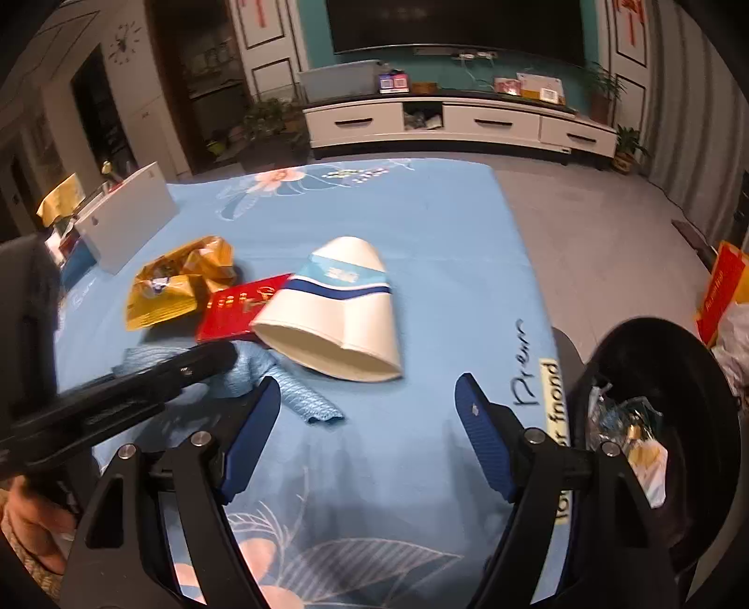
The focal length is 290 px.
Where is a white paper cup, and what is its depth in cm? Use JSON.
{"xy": [337, 314], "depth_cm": 16.4}
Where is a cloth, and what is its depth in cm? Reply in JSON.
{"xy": [299, 398], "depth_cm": 16.4}
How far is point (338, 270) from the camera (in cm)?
18.8
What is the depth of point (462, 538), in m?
0.107
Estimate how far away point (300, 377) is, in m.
0.188
